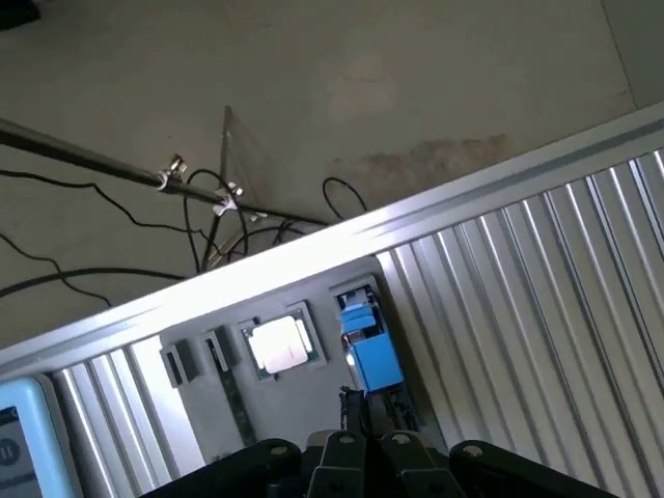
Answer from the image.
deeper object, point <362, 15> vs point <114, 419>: Point <362, 15>.
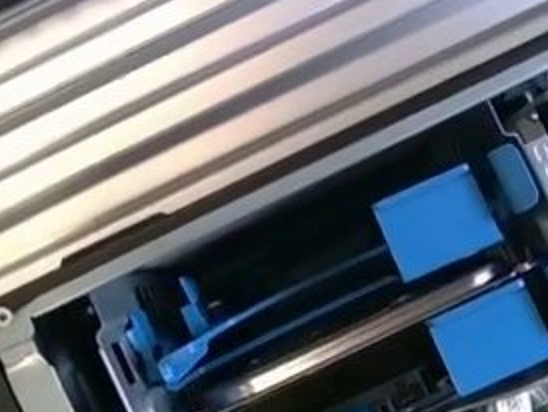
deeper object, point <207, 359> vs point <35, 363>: Point <207, 359>.
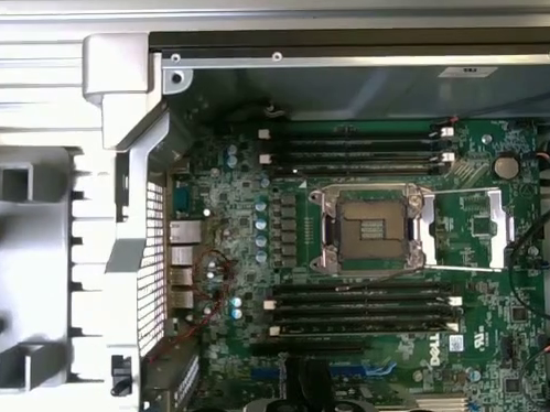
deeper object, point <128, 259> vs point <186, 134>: Point <186, 134>.
